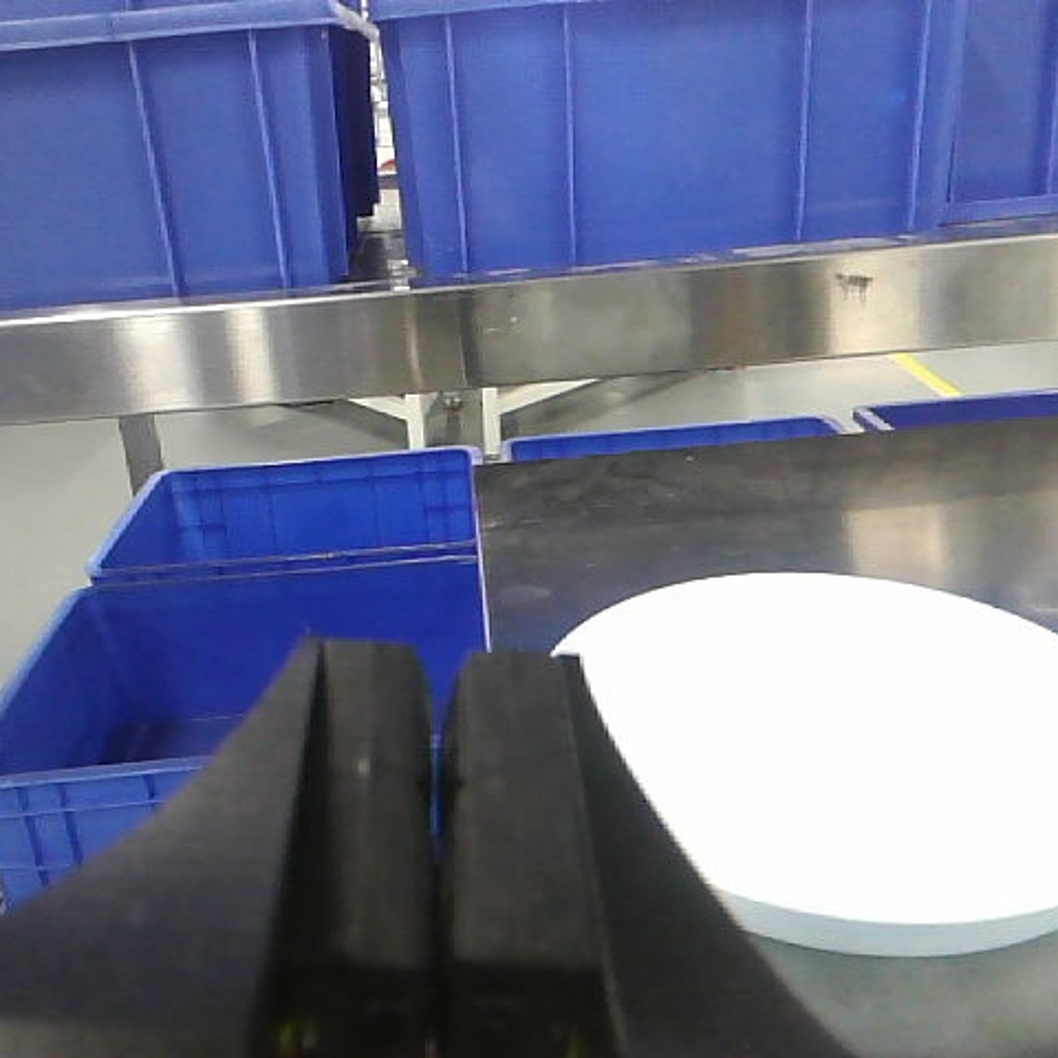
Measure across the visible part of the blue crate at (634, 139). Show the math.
Real size ≈ 32.6 cm
Opposite edges: (397, 139), (948, 139)
Size in pixels = 948 − 397 = 551 px
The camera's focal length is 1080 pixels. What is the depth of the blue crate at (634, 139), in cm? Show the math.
Depth = focal length × real size / size in pixels = 1080 × 32.6 / 551 = 63.9 cm
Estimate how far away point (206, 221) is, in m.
0.636
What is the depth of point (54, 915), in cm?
6.5
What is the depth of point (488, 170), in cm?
66.1
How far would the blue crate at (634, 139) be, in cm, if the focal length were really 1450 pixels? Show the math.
Depth = focal length × real size / size in pixels = 1450 × 32.6 / 551 = 85.8 cm
